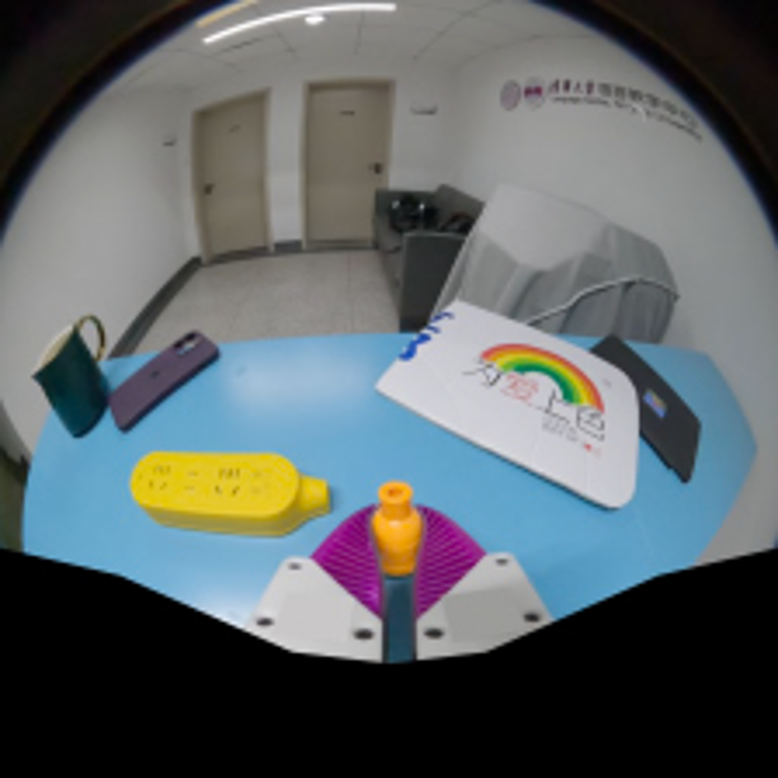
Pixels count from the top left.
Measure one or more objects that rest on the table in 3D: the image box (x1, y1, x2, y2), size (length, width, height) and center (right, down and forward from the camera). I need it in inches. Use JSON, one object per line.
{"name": "yellow power strip", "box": [132, 452, 330, 535], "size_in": [6.6, 2.1, 1.4], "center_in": [-5.0, 3.2, 7.5]}

